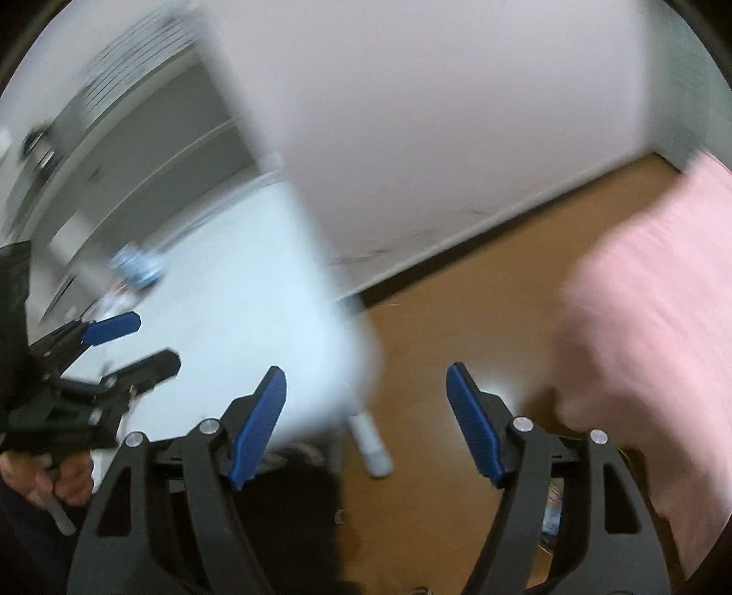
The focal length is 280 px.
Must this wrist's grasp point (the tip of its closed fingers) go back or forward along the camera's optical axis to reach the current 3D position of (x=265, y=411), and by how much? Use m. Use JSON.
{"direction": "back", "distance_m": 0.044}

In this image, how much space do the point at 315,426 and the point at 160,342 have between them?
0.209 m

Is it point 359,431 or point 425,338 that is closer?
point 359,431

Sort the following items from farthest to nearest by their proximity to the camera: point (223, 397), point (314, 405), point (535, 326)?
point (535, 326) > point (223, 397) > point (314, 405)

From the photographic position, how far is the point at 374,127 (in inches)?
24.61

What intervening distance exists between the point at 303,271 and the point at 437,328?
2.419 ft

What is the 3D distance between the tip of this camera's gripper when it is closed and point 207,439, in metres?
0.082

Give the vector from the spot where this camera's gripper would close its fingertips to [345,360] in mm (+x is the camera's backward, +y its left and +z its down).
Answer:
(-34, 14, -1)

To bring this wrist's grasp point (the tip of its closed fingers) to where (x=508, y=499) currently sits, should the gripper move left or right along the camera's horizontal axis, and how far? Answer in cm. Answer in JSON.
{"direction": "right", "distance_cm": 3.1}

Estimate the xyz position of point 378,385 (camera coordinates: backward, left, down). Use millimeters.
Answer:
(-834, -33, 259)

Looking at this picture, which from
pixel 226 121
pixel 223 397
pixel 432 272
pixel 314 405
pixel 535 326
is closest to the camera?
pixel 314 405

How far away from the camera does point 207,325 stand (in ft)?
0.739

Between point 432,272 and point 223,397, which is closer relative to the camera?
point 223,397

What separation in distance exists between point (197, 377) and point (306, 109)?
0.615 meters

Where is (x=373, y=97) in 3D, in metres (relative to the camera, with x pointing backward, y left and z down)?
(-0.568, -0.014, -0.505)

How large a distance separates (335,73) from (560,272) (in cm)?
98.0

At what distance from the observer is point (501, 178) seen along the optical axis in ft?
2.868

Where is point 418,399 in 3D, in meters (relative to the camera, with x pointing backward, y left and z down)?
(-0.773, -0.148, 0.286)

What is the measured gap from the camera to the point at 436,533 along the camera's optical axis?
1.681 feet

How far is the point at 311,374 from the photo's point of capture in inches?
6.43

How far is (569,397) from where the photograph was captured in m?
0.427

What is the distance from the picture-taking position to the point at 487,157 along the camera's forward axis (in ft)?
2.607

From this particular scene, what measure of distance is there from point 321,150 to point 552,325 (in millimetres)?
856

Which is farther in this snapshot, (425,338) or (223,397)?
(425,338)

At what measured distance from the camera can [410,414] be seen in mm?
749

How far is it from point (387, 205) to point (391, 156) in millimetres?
154

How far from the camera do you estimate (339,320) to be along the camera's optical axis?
0.185m
